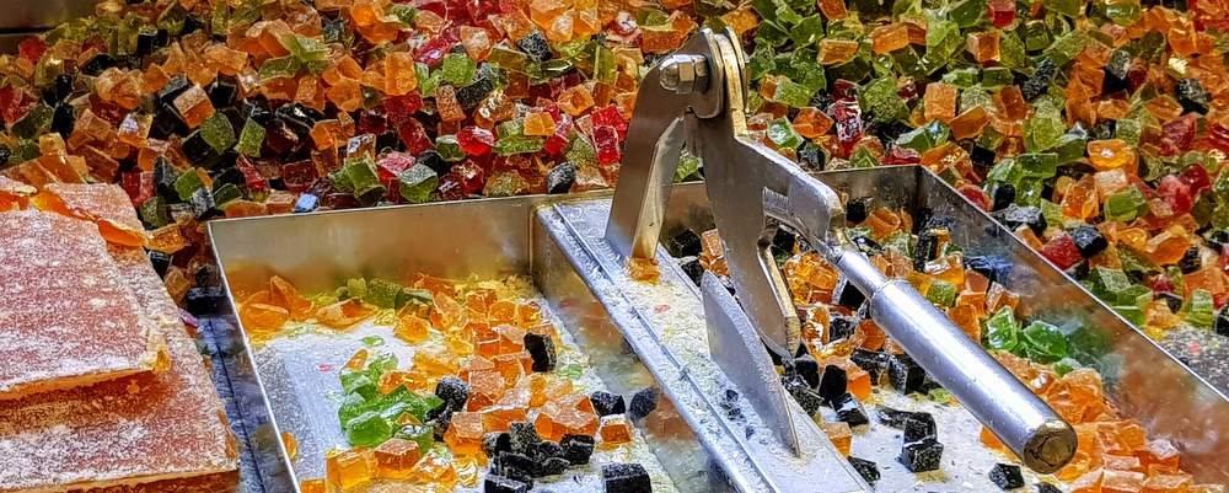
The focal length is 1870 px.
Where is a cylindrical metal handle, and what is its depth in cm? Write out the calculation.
Location: (964, 369)
Edge pixels: (841, 256), (1067, 460)
Size in pixels = sqrt((1067 - 841)^2 + (460 - 256)^2) = 304 px
Physical size: about 13.0 cm
Distance from the camera = focal length * physical size / size in pixels = 1870 * 13.0 / 304 = 80.0 cm
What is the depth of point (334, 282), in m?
1.197
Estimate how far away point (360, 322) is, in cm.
116.2
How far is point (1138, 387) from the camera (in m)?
1.116
